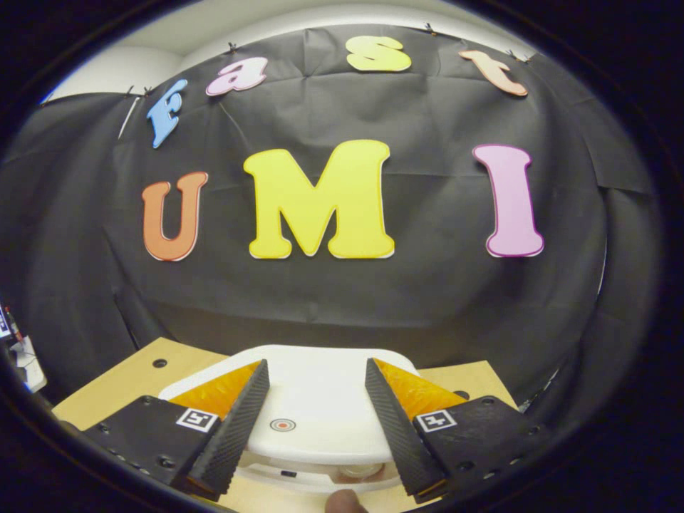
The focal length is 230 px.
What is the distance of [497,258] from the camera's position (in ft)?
1.44

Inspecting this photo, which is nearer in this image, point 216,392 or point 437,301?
point 216,392

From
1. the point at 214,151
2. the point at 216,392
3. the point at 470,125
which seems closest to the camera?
the point at 216,392

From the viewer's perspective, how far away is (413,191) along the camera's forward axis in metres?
0.47

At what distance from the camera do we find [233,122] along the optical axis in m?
0.50

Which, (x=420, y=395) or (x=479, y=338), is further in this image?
(x=479, y=338)

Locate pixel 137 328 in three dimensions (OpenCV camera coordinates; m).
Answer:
(-0.916, 0.362, 0.662)

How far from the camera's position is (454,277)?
477mm

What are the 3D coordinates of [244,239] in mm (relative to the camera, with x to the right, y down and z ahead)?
(-253, -52, 556)

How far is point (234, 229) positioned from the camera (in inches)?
21.81

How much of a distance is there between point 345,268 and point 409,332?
24.4 cm

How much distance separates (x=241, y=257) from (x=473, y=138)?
70.0 cm

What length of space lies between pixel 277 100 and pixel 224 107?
0.19 metres

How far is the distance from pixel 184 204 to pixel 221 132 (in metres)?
0.28

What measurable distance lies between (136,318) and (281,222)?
862 mm

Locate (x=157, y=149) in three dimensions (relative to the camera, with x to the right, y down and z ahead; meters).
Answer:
(-0.670, -0.472, 0.544)

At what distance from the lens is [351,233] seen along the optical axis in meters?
0.52

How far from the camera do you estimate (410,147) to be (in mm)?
459

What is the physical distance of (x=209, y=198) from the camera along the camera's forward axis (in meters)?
0.55

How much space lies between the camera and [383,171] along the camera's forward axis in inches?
18.79

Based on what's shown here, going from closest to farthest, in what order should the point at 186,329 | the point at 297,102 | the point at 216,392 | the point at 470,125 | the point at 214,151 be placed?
the point at 216,392 < the point at 470,125 < the point at 297,102 < the point at 214,151 < the point at 186,329

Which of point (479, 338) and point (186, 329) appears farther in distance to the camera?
point (186, 329)

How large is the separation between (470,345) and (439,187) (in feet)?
1.55
